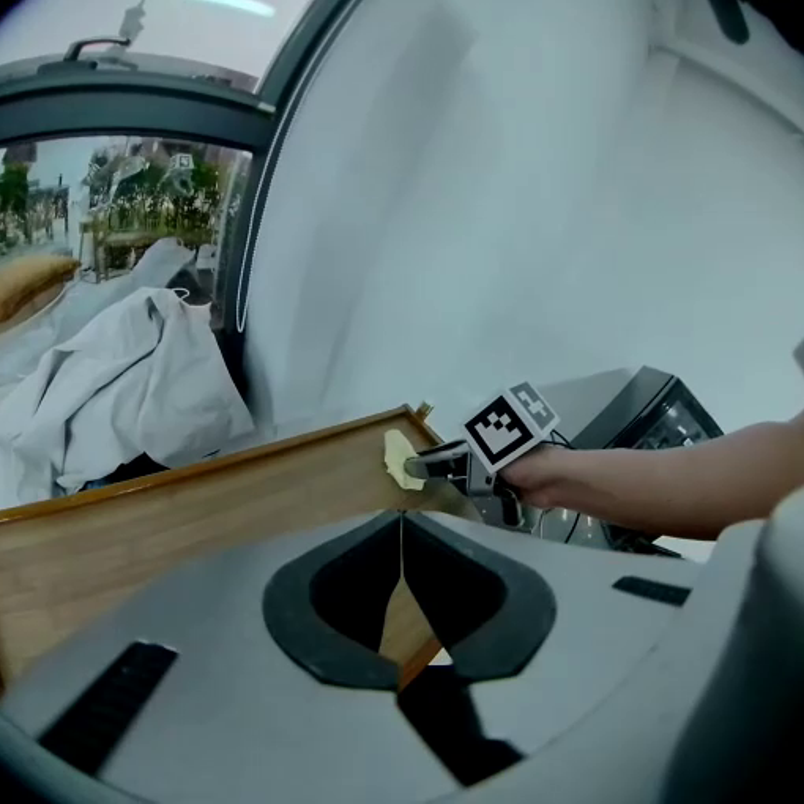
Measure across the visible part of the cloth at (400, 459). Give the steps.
Actual span ≈ 9.6 cm
Endpoints: (391, 429), (410, 489)
Span in pixels = sqrt((410 - 391)^2 + (489 - 429)^2) = 63 px
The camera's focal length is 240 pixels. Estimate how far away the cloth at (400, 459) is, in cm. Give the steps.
Distance = focal length * actual span / span in pixels = 240 * 9.6 / 63 = 36.6 cm
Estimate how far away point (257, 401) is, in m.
0.540
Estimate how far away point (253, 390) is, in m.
0.548
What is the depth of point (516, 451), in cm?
21.2
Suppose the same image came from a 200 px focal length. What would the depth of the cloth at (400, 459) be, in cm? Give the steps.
Distance = focal length * actual span / span in pixels = 200 * 9.6 / 63 = 30.5 cm
